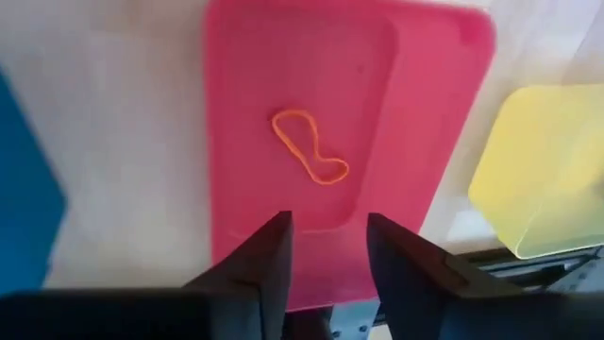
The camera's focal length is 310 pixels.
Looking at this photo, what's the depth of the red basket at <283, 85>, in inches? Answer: About 7.4 inches
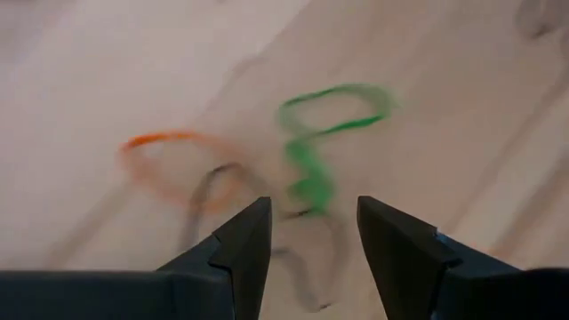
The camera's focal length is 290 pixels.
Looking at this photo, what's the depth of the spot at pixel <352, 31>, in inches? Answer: About 7.7 inches
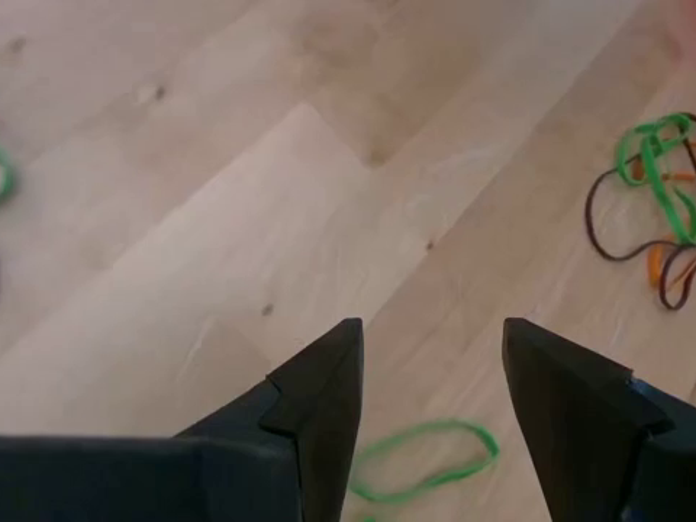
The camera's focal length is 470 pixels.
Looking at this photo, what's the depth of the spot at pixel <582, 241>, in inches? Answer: About 10.3 inches
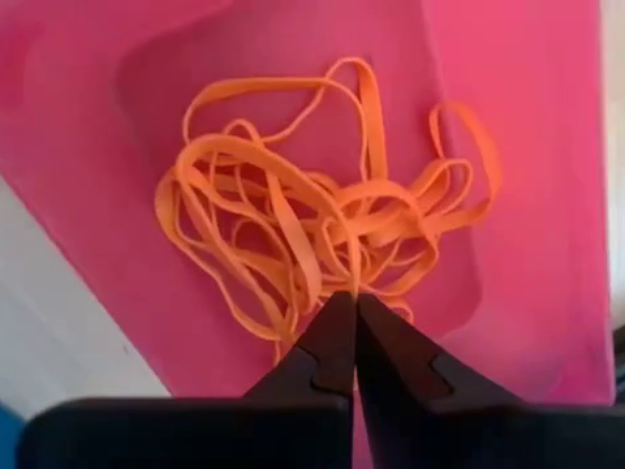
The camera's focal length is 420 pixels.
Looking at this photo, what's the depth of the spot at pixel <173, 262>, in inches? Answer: About 6.4 inches
